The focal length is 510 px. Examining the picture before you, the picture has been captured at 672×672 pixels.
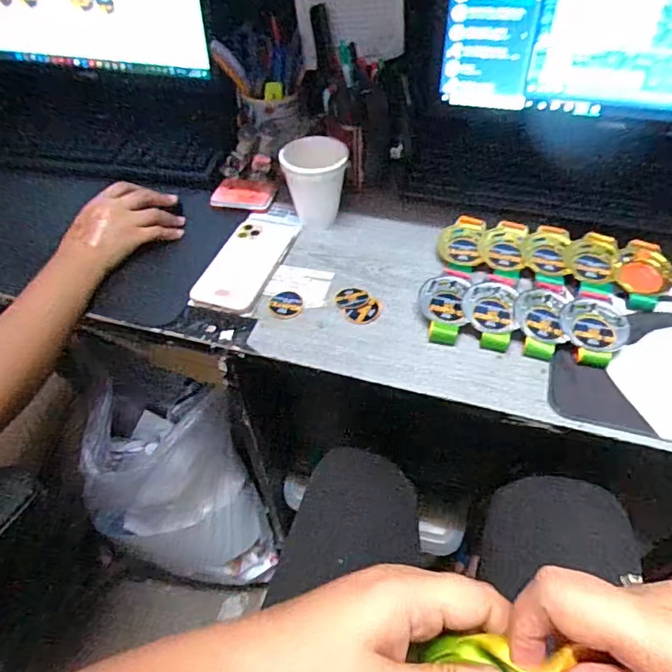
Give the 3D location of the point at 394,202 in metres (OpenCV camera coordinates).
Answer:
(0.076, -0.174, 0.660)

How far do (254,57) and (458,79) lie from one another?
0.267 meters

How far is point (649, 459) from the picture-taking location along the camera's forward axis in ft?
2.015

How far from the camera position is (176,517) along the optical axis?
79.7 centimetres

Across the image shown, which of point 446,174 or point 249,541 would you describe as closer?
point 446,174

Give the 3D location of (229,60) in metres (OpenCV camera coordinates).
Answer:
(-0.140, -0.361, 0.666)

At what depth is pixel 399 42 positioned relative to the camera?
2.127 ft

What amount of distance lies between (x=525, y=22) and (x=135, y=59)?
1.752ft

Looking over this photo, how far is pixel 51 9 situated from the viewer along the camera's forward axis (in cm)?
74.0

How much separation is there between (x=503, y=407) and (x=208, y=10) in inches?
24.00

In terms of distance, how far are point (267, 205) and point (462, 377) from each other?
14.11 inches

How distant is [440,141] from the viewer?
25.77 inches

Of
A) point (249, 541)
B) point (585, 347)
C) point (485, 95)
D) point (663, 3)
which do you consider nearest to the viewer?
point (585, 347)

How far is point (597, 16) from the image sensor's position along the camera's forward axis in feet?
1.791

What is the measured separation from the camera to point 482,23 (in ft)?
1.916

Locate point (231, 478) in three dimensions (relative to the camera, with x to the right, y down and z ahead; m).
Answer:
(-0.167, 0.226, 0.805)

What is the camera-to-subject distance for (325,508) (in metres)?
0.651

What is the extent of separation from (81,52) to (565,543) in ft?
3.035

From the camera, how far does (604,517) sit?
52.8 cm

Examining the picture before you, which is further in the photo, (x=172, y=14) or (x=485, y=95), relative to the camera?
(x=172, y=14)

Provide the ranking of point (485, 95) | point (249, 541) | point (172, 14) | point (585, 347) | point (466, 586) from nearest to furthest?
point (466, 586) → point (585, 347) → point (485, 95) → point (172, 14) → point (249, 541)

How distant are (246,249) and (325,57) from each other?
0.831 feet

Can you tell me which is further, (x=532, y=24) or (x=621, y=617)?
(x=532, y=24)
